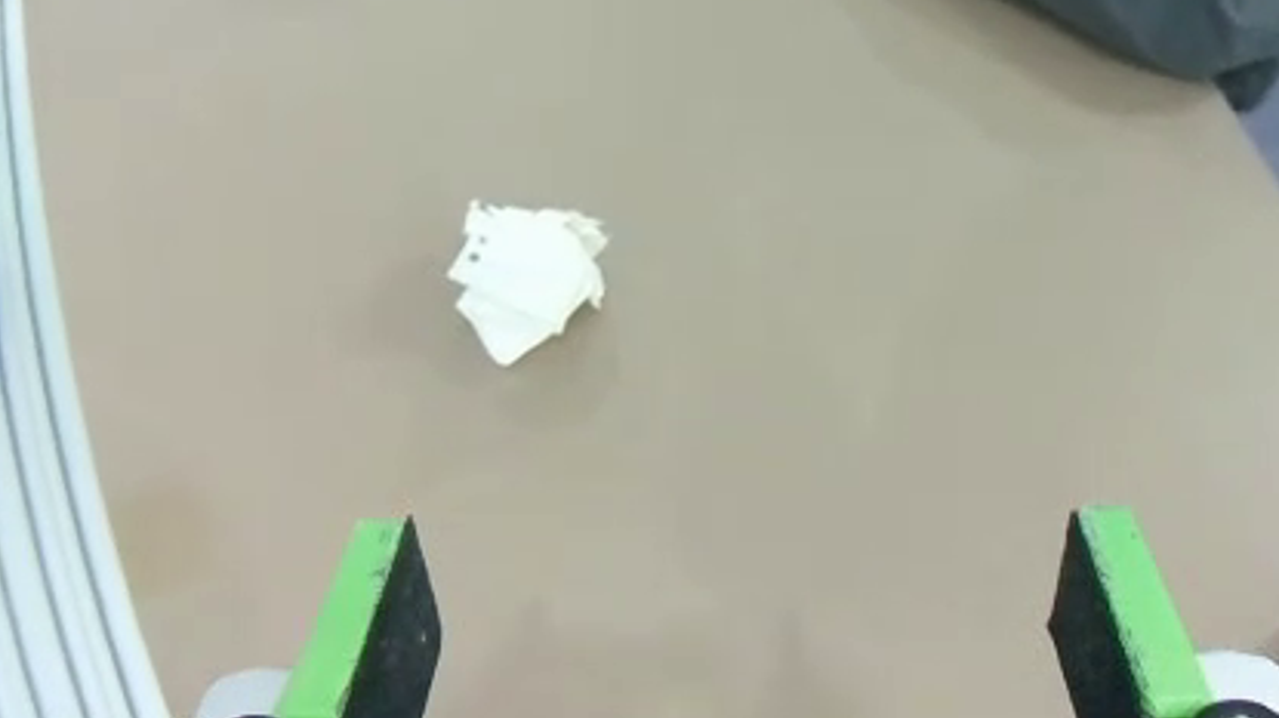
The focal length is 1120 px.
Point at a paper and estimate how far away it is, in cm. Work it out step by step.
Position in the image: (525, 272)
Endpoints: (519, 360), (531, 209)
Size in the image = sqrt((531 - 519)^2 + (360 - 209)^2) = 151 px
Physical size ≈ 6.4 cm
Distance from the camera = focal length * physical size / size in the image = 1120 * 6.4 / 151 = 47.5 cm
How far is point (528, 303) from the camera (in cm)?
44.8
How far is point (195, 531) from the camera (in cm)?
41.7
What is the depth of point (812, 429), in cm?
47.4
